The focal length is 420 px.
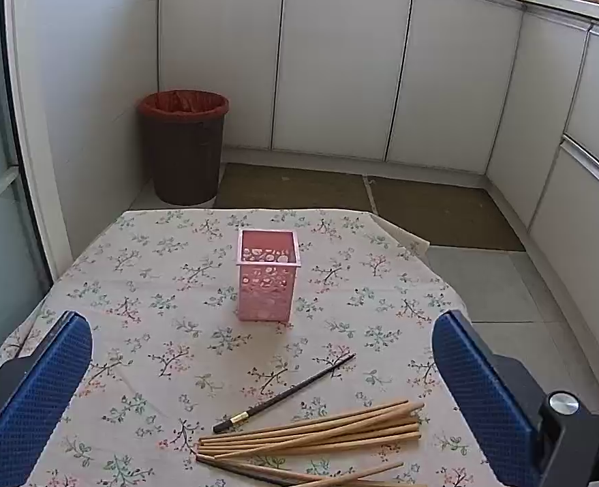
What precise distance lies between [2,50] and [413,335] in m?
0.641

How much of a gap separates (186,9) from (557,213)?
49.46 inches

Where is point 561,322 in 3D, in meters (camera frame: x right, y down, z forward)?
(0.712, 0.231, 0.968)

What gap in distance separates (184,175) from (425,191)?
0.844m

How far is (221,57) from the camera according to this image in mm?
1229

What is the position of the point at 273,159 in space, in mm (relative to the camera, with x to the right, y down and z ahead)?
(-90, -294, 1463)

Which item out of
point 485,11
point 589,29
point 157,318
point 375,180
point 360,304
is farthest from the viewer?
point 375,180

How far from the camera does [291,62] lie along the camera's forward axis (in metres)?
1.241

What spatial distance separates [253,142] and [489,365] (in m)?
1.388

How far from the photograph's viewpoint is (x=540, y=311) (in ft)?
3.283

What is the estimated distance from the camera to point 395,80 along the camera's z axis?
1.269 metres

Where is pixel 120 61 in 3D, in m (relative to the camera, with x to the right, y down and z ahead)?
(-0.466, -0.472, 0.954)

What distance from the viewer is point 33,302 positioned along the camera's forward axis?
0.531 m

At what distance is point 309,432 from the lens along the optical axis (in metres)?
0.426

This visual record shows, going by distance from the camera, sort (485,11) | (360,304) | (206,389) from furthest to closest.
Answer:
(485,11) > (360,304) > (206,389)

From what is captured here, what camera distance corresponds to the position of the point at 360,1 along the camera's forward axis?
1.120 meters

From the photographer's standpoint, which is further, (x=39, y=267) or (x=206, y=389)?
(x=39, y=267)

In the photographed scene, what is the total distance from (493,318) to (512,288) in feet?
0.544

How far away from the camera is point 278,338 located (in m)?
0.536

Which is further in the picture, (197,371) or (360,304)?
(360,304)

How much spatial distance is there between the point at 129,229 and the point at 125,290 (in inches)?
6.03

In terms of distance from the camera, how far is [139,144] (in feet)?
3.952

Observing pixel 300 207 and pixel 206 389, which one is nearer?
pixel 206 389
